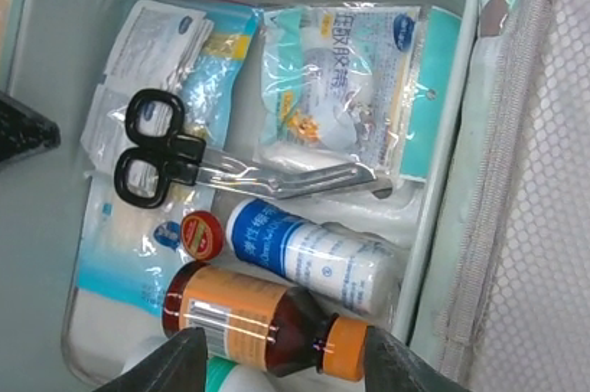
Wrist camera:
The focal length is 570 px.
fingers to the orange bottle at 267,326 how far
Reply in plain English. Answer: Looks like 110 mm.
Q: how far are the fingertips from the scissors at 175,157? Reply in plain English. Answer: About 172 mm.
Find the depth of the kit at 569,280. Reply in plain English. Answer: Roughly 192 mm.
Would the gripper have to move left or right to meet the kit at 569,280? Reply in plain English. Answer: Right, no doubt.
